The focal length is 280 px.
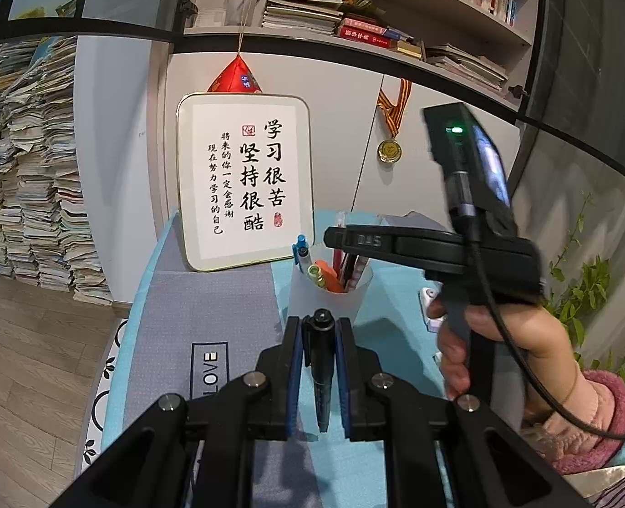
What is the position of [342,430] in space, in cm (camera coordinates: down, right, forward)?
(16.1, 2.6, 21.7)

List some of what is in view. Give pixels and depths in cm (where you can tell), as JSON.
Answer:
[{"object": "orange pen", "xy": [327, 273]}, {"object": "translucent pen cup", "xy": [329, 299], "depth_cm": 23.7}, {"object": "plant", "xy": [585, 286]}, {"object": "black marker", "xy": [321, 358], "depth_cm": 11.7}]

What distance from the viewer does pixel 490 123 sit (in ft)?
2.144

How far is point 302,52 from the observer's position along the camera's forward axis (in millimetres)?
533

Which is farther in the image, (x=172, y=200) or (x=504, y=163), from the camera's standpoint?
(x=504, y=163)

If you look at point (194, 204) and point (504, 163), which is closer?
point (194, 204)

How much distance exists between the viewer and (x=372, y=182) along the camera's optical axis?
740 millimetres

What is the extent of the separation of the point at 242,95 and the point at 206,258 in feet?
0.756

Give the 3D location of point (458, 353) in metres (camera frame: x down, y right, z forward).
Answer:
(0.059, 0.086, 0.142)

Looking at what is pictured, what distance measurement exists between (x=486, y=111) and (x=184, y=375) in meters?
0.934

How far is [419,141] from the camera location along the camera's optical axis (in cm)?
68.0

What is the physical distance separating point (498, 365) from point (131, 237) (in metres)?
0.826

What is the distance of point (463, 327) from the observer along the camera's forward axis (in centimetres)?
14.4

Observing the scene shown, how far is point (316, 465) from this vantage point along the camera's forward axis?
0.607 feet

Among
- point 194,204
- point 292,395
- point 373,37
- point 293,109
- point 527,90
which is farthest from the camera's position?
point 527,90

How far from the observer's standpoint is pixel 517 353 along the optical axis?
104 millimetres

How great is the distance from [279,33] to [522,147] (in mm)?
832

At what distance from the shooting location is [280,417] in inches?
2.65
